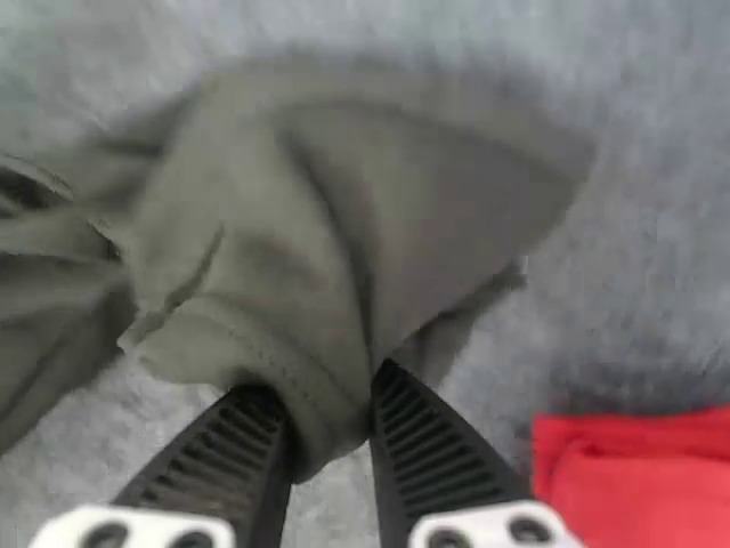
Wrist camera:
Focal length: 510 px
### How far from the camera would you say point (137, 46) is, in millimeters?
183 millimeters

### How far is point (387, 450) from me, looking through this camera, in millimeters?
96 millimeters

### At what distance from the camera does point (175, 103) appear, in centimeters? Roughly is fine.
18 centimeters

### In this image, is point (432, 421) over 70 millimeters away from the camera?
yes

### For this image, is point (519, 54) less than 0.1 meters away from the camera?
no

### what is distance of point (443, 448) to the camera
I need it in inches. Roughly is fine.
4 inches

